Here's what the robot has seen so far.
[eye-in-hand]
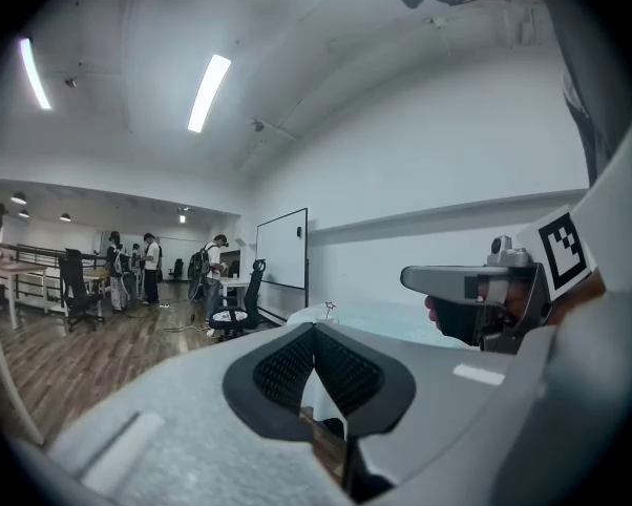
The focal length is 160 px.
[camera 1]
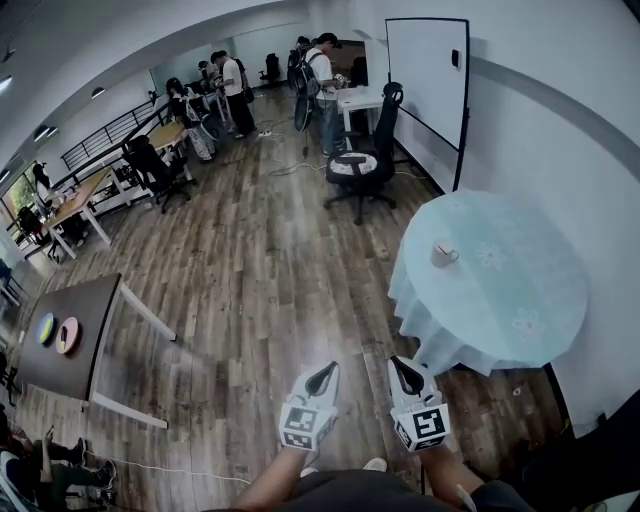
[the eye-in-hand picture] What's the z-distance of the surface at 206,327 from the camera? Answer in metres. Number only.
2.27
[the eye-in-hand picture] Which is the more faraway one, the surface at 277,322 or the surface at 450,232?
surface at 277,322
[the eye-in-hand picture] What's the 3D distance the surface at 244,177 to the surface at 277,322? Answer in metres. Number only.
3.27
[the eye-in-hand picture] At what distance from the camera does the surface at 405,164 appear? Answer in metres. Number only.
1.16
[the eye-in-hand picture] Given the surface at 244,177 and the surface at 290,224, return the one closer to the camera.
surface at 290,224
